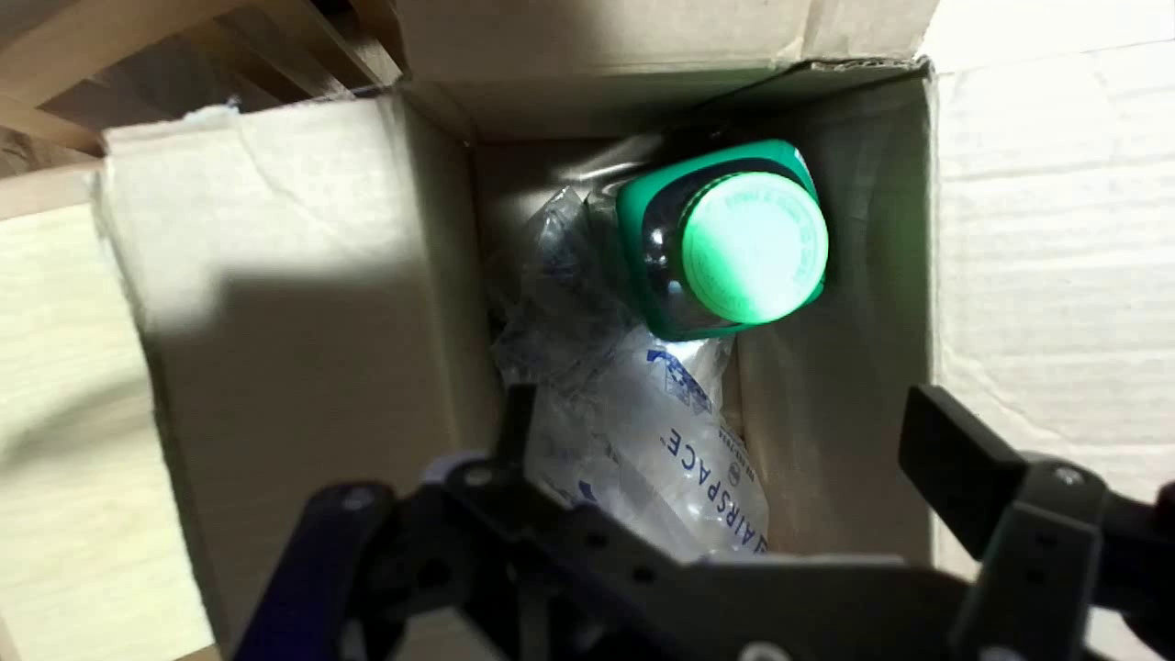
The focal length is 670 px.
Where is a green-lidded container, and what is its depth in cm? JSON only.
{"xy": [720, 218], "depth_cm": 22.8}
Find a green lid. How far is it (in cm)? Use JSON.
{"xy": [756, 232], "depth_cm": 22.8}
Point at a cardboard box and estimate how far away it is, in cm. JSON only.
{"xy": [296, 217], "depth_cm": 20.9}
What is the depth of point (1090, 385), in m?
0.225
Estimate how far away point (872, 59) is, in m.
0.211
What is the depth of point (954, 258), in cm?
22.2
